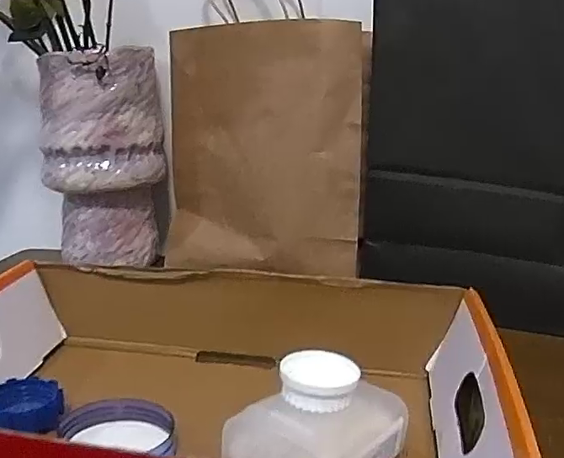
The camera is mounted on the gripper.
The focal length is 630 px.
Looking at the spot at (511, 431) and the spot at (546, 380), what sits nearer the lens is the spot at (511, 431).
The camera sees the spot at (512, 416) at a depth of 26.2 centimeters.
Measured from the camera, the farther of the spot at (383, 126) and the spot at (300, 391) is the spot at (383, 126).
The camera is separated from the spot at (357, 92) by 60.8 centimeters.
